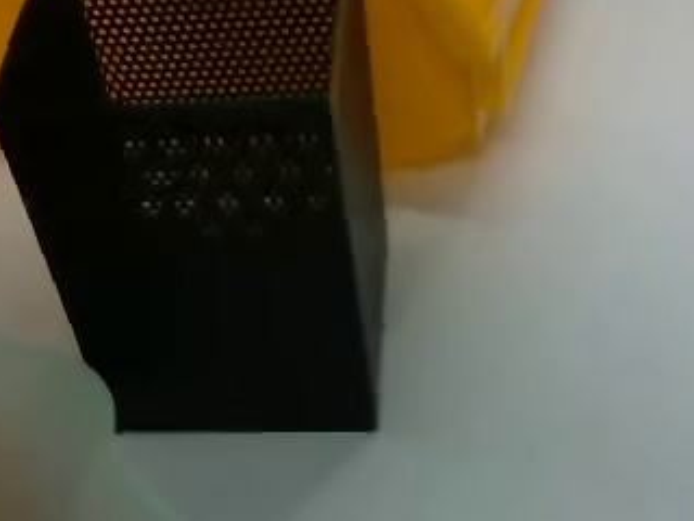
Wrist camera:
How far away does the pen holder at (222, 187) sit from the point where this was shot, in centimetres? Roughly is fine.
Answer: 28 cm.
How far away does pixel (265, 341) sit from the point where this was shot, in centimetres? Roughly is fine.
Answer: 32 cm.
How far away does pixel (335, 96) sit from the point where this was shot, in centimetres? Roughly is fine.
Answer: 27 cm.
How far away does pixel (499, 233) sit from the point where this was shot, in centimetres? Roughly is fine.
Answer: 38 cm.
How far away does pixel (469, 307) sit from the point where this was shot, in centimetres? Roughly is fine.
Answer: 36 cm.
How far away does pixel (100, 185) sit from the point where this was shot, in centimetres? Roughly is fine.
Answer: 28 cm.
